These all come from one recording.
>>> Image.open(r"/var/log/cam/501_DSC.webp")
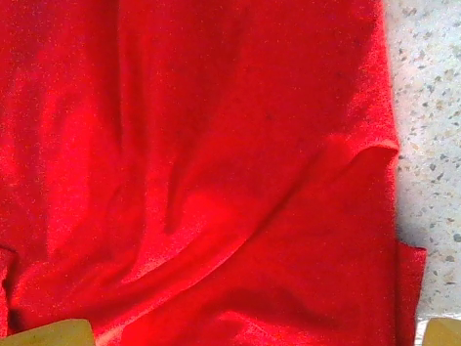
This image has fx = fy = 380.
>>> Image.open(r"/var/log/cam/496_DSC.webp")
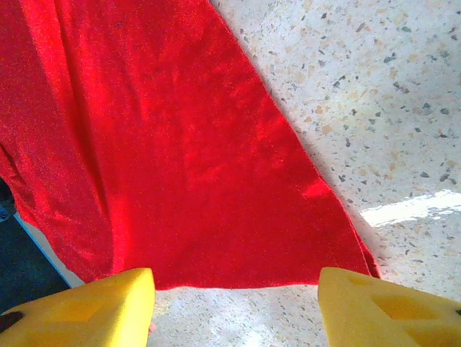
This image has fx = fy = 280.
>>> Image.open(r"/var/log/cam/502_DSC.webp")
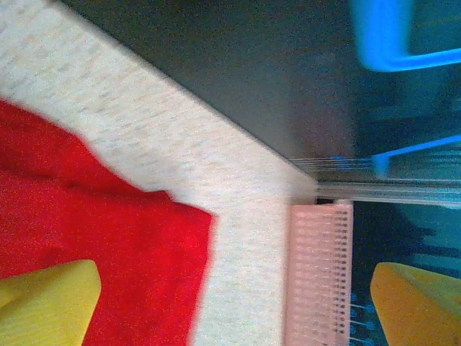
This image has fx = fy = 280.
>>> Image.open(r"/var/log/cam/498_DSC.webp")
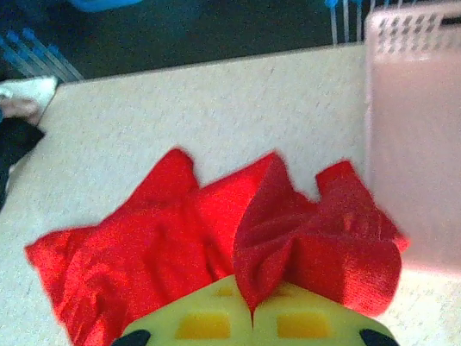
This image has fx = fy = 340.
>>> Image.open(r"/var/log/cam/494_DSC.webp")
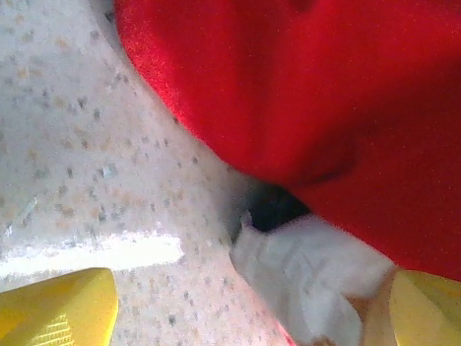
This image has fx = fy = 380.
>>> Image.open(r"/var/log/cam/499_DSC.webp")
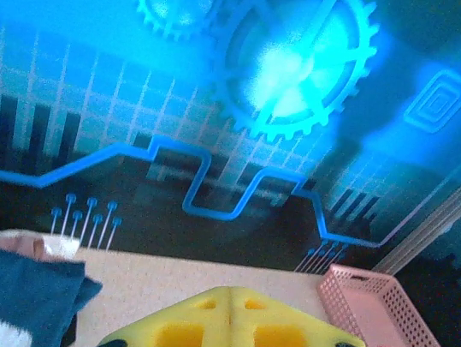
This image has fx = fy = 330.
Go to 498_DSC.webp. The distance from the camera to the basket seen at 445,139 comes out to 40.7 cm.
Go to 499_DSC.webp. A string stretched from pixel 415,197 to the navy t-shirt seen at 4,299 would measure 86.0 cm.
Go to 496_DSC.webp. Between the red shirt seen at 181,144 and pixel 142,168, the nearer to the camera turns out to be the red shirt seen at 181,144.
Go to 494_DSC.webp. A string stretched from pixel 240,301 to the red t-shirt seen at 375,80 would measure 11.8 cm.
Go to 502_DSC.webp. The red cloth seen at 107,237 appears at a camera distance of 14.7 cm.
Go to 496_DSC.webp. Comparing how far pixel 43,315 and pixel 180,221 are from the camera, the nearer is pixel 43,315.
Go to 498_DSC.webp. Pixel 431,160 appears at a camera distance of 40.2 cm.
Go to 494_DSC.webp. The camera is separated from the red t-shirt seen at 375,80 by 12.1 cm.
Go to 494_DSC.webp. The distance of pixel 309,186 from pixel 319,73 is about 4.0 cm.
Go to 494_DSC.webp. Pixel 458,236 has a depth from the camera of 10.4 cm.
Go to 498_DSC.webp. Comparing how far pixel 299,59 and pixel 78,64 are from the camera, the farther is pixel 78,64.
